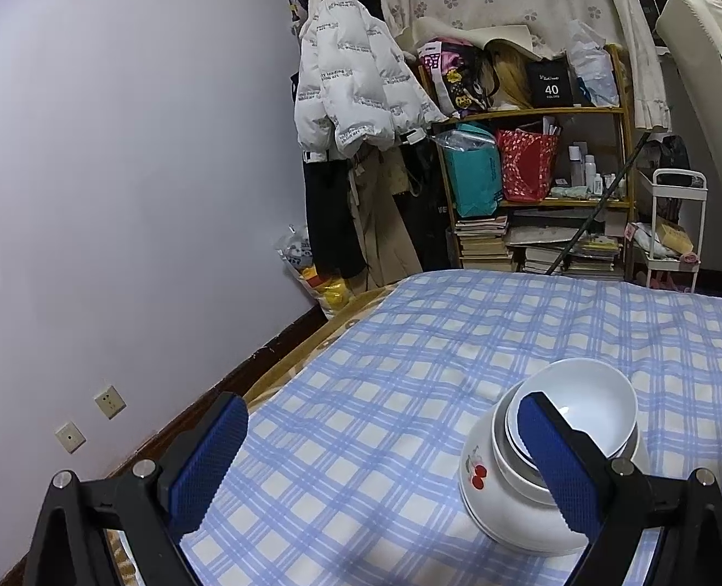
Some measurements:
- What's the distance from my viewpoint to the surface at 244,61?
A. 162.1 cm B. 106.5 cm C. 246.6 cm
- B
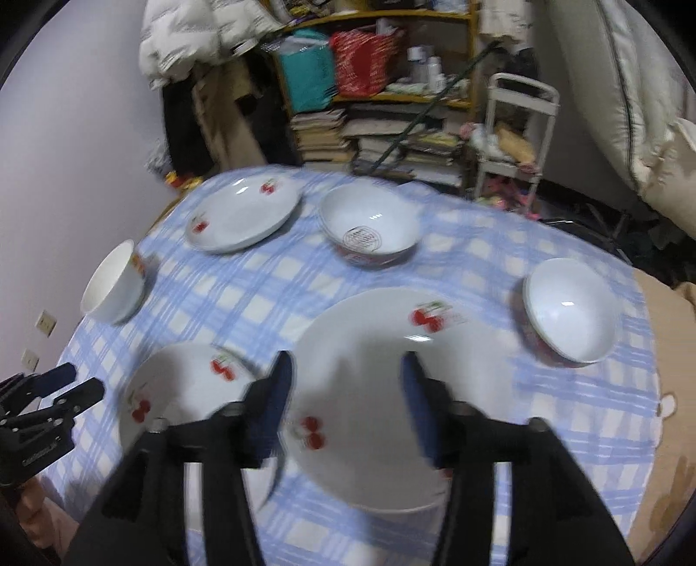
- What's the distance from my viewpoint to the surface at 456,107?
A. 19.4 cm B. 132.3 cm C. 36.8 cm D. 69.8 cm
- D
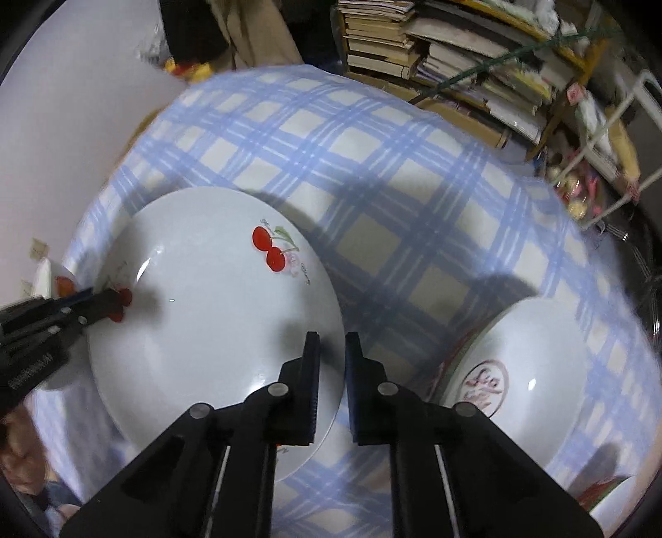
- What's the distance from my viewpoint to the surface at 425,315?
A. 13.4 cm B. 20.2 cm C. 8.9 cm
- A
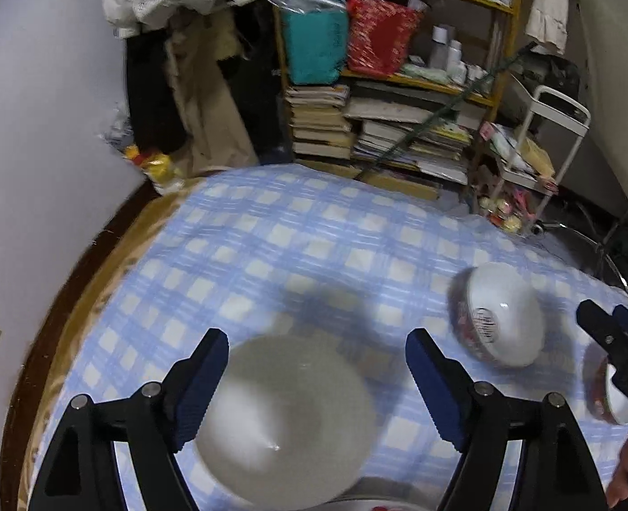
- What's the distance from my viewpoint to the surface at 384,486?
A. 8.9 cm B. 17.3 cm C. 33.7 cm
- B
